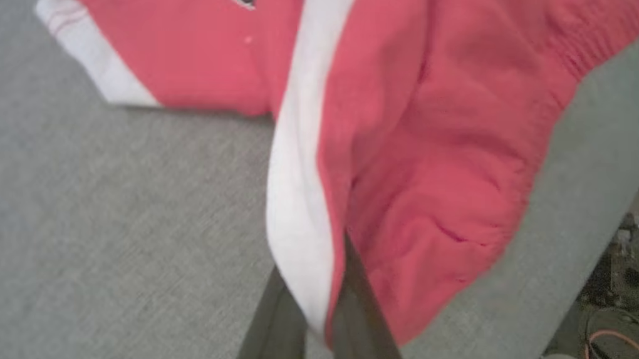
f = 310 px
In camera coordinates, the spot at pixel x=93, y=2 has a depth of 5.4 inches.
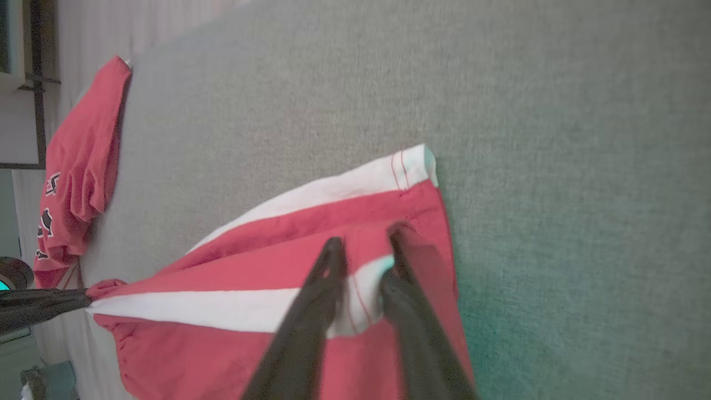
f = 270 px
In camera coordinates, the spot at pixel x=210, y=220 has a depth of 9.0 inches.
